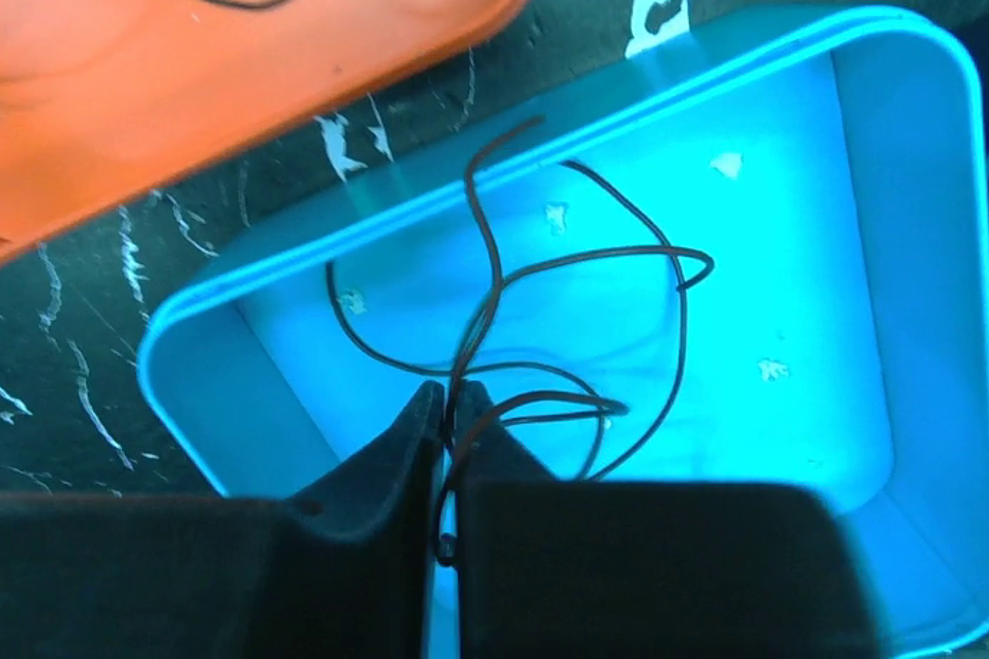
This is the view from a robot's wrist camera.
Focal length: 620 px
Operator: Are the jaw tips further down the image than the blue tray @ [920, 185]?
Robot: Yes.
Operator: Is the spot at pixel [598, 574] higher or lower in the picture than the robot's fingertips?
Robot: In the picture, the spot at pixel [598, 574] appears lower than the robot's fingertips.
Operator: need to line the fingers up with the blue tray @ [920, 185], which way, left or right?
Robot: Right, no doubt.
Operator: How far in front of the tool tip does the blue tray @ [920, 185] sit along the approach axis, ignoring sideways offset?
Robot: 3.0 centimeters.
